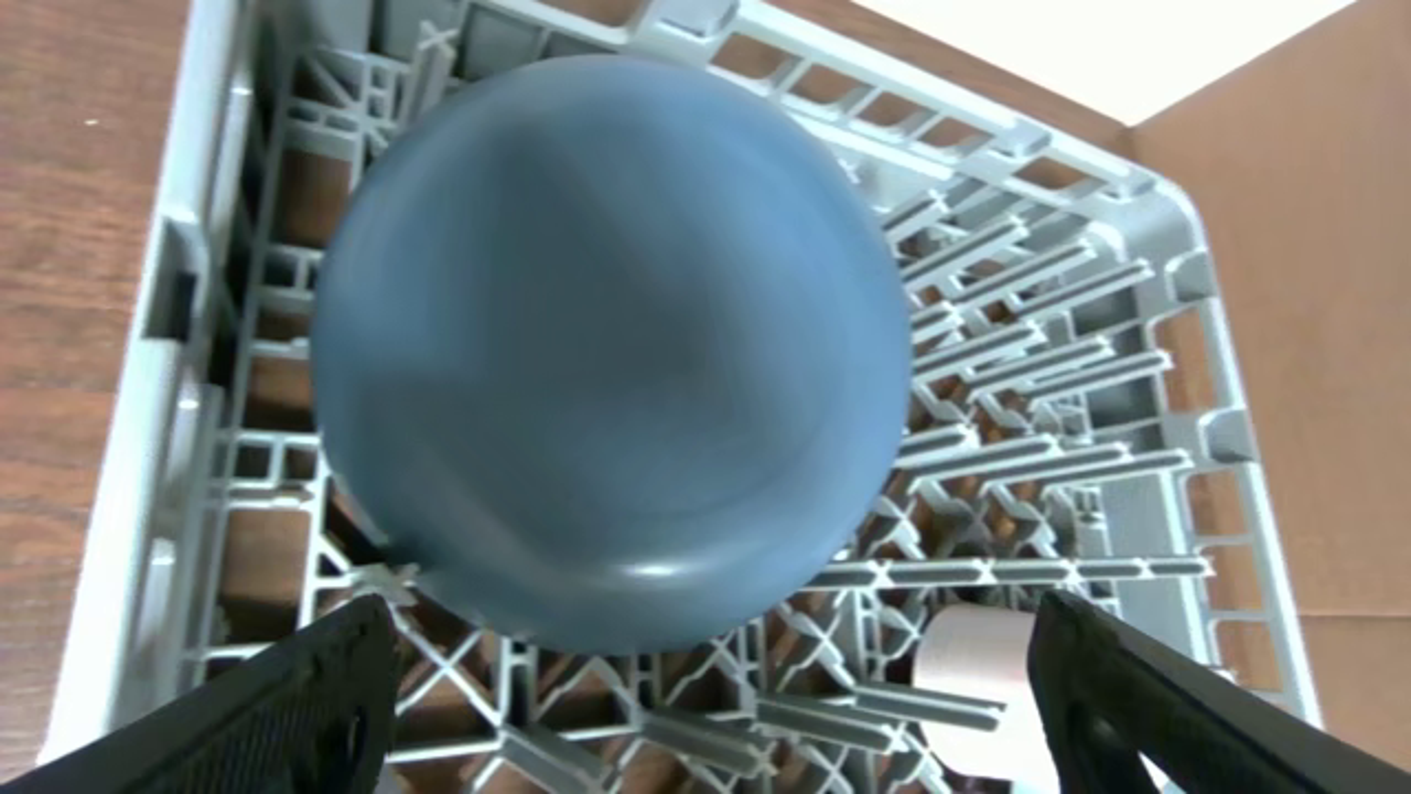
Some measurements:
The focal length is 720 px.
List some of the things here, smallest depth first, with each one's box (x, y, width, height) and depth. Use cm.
- blue plate: [311, 55, 600, 598]; 19.9 cm
- white cup: [913, 604, 147, 188]; 31.7 cm
- white dish rack: [44, 0, 1277, 790]; 45.2 cm

